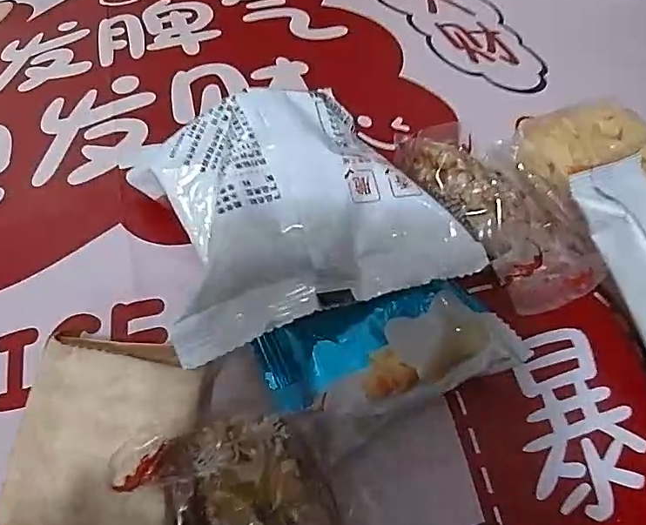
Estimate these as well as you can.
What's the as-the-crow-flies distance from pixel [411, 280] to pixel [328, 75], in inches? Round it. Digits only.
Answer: 6
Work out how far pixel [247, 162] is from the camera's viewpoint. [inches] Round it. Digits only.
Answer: 6
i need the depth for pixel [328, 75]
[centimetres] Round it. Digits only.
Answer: 27
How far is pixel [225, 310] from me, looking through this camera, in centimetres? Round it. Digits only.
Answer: 14
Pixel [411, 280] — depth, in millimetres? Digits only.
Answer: 152
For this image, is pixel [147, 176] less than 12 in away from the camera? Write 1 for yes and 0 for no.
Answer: 1
